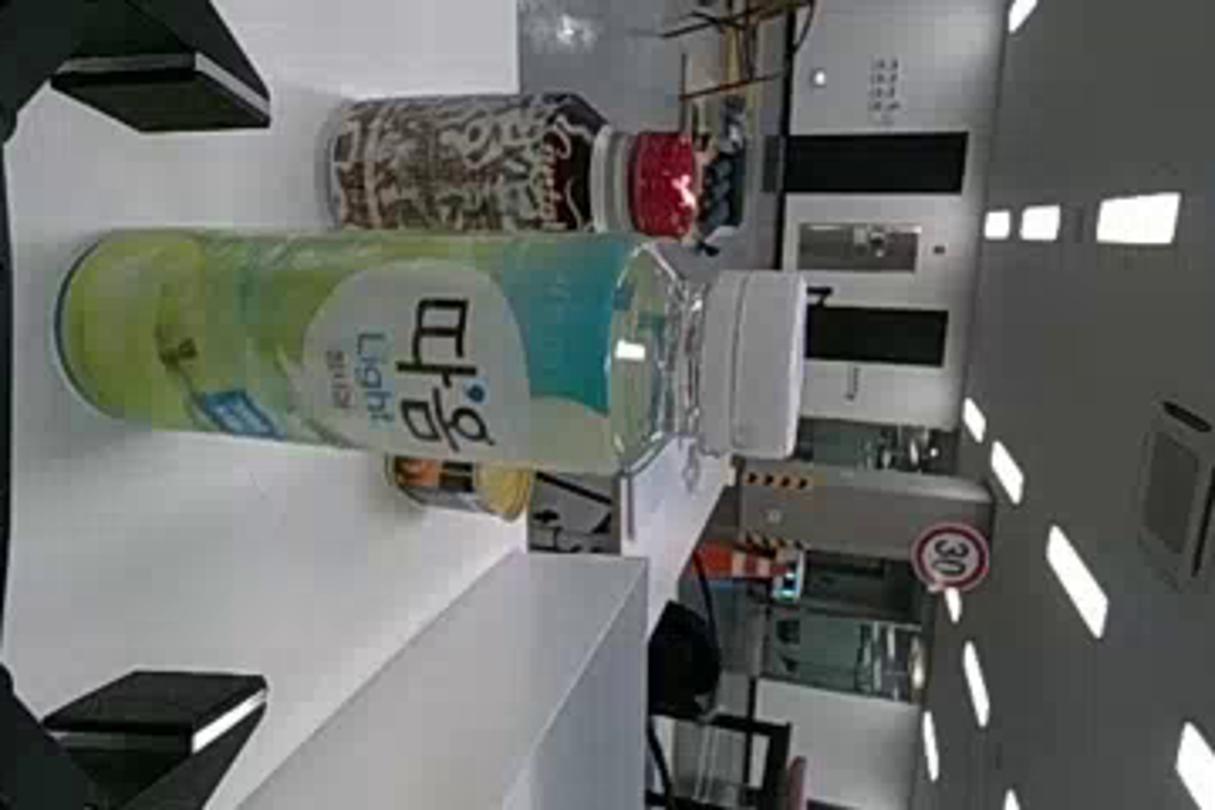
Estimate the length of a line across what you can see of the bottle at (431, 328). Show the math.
Real span ≈ 5.0 cm
Edge pixels: (429, 457), (433, 238)
Span in pixels = √((433 − 429)² + (457 − 238)²) = 219 px
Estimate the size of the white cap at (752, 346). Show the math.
Real span ≈ 3.9 cm
Edge pixels: (748, 453), (756, 271)
Span in pixels = √((756 − 748)² + (453 − 271)²) = 182 px
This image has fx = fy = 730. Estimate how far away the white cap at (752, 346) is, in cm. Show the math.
Distance from the camera = focal length × real span ÷ span in pixels = 730 × 3.9 ÷ 182 = 15.6 cm
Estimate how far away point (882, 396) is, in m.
9.253
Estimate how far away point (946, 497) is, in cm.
742.3
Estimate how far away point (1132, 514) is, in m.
4.113
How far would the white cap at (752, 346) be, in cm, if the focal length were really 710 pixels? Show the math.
Distance from the camera = focal length × real span ÷ span in pixels = 710 × 3.9 ÷ 182 = 15.2 cm
